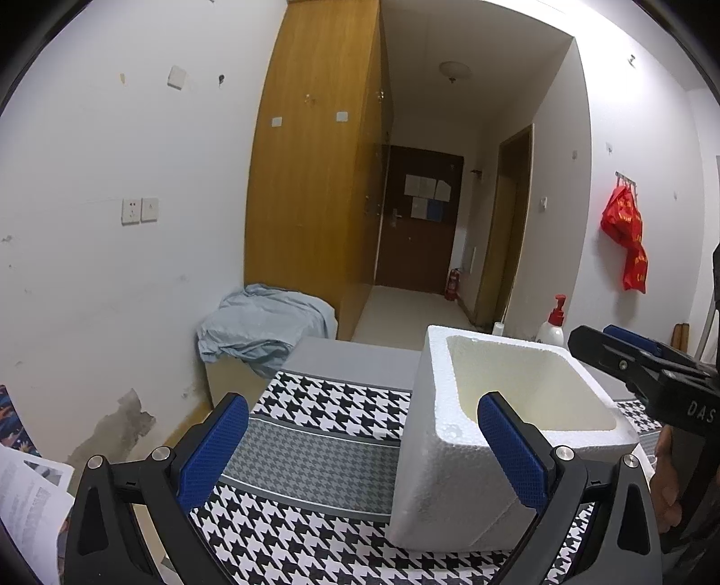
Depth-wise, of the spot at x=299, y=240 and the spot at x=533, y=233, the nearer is the spot at x=299, y=240.
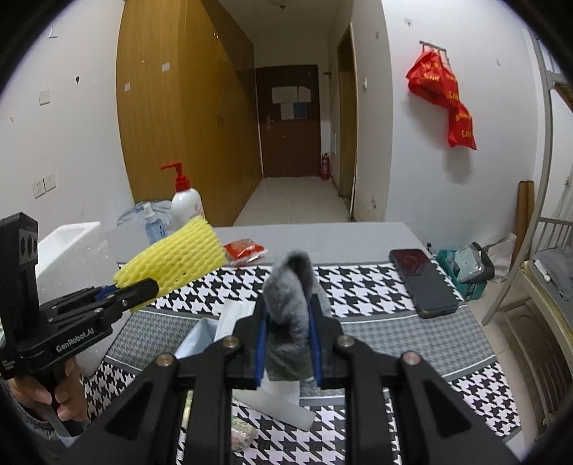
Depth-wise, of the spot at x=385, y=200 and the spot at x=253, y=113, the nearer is the spot at x=385, y=200.
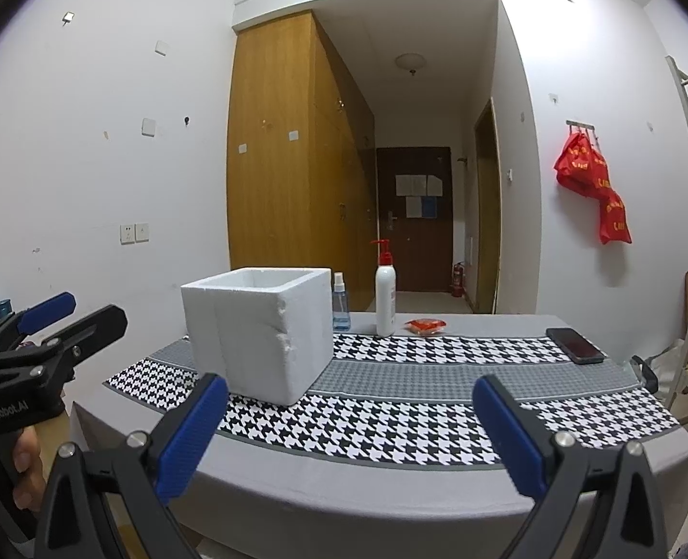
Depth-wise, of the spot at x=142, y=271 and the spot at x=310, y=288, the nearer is the spot at x=310, y=288.
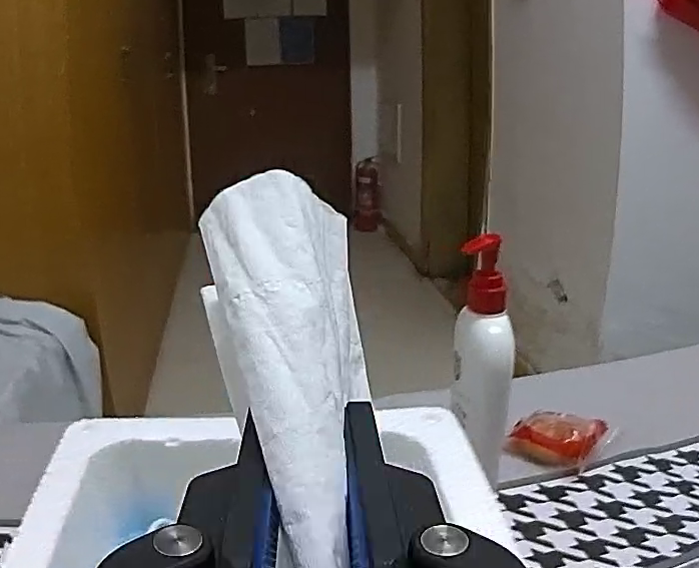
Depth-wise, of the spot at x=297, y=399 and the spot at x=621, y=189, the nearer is the spot at x=297, y=399.
